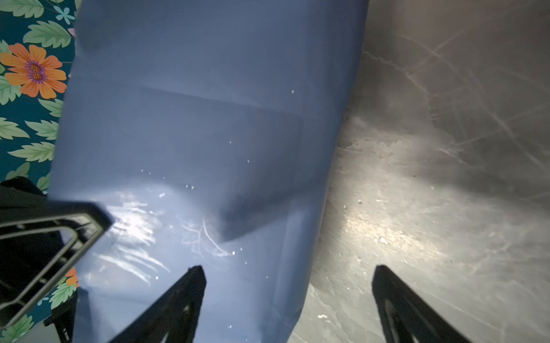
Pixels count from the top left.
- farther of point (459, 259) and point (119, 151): point (459, 259)
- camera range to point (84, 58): 3.7 in
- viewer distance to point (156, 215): 4.3 in
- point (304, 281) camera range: 5.1 in
